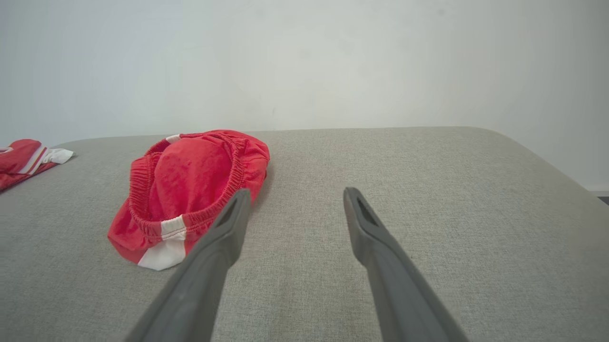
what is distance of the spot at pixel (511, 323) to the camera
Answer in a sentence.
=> The spot at pixel (511, 323) sits 164 millimetres from the camera.
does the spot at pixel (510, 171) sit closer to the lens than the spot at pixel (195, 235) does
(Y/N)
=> N
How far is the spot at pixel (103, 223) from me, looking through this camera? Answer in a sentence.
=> The distance from the camera to the spot at pixel (103, 223) comes out to 266 millimetres.
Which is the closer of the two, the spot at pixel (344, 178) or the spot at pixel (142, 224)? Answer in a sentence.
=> Weighing the spot at pixel (344, 178) against the spot at pixel (142, 224) for camera distance, the nearer is the spot at pixel (142, 224).
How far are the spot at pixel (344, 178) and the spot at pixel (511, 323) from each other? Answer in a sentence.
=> In the real scene, the spot at pixel (344, 178) and the spot at pixel (511, 323) are separated by 206 millimetres, point to point.
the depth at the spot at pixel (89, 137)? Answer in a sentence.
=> The distance from the camera to the spot at pixel (89, 137) comes out to 726 millimetres.
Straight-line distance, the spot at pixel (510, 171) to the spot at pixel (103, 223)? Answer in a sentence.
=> distance from the spot at pixel (510, 171) to the spot at pixel (103, 223) is roughly 520 millimetres
